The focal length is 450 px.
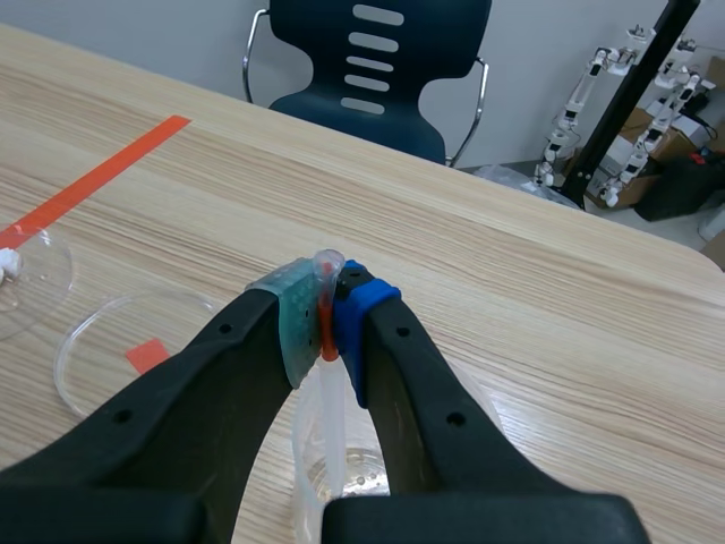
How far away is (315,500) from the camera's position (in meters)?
0.214

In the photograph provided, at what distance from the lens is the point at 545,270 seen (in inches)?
14.47

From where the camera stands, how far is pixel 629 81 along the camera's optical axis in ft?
4.420

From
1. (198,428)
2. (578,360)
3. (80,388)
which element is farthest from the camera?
(578,360)

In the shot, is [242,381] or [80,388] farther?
[80,388]

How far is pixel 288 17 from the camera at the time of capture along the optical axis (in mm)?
909

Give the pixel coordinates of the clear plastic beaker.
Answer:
(359, 467)

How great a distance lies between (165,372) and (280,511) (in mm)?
174

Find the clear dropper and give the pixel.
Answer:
(329, 270)

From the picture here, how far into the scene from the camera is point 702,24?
1503 mm

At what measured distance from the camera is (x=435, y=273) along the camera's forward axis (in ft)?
1.125

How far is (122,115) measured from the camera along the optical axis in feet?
1.358

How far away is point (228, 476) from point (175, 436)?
21 mm

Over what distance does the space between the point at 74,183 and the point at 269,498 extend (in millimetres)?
285

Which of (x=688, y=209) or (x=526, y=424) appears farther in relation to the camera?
(x=688, y=209)

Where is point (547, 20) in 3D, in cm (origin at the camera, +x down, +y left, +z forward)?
(-74.0, -53.1, 130.3)

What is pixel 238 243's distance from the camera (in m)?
0.330

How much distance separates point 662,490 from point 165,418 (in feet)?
0.973

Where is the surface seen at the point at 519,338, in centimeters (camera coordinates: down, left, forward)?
(4.9, -10.6, 31.4)
